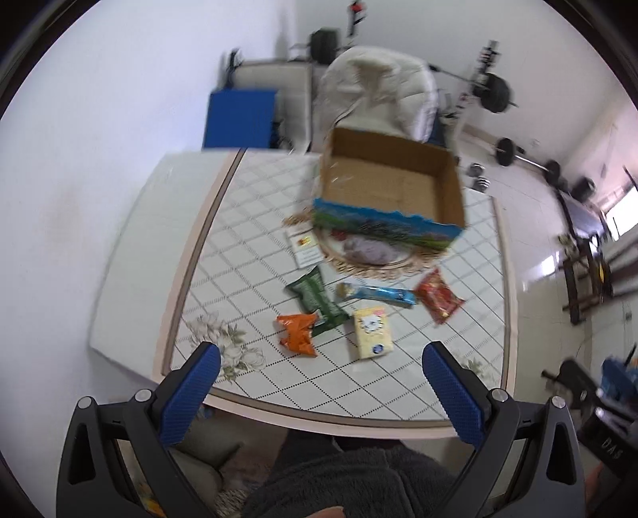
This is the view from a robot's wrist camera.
Measure the straight-line distance from the white card pack at (303, 249) to the green packet at (317, 297).
(1) 9 cm (2) 13 cm
-> 2
Work out how far the green packet at (317, 297) is from the camera's viewpoint.
(1) 47 cm (2) 91 cm
-> 1
I'm trying to figure out how much farther back the surface at (225, 430) is than the open cardboard box at (389, 187). Any idea?
(1) 36 cm (2) 57 cm
-> 1
Of the two, the orange packet at (296, 329) and the surface at (384, 96), which one is farther back?
(1) the surface at (384, 96) (2) the orange packet at (296, 329)
-> 1
is the camera less than 40 cm away from the surface at (357, 87)
(1) No (2) Yes
-> 1
Camera distance of the white card pack at (303, 249)?
(1) 54 cm (2) 32 cm
-> 1
Find the distance between the surface at (465, 283) and the camera.
(1) 113 cm (2) 243 cm (3) 52 cm
-> 3
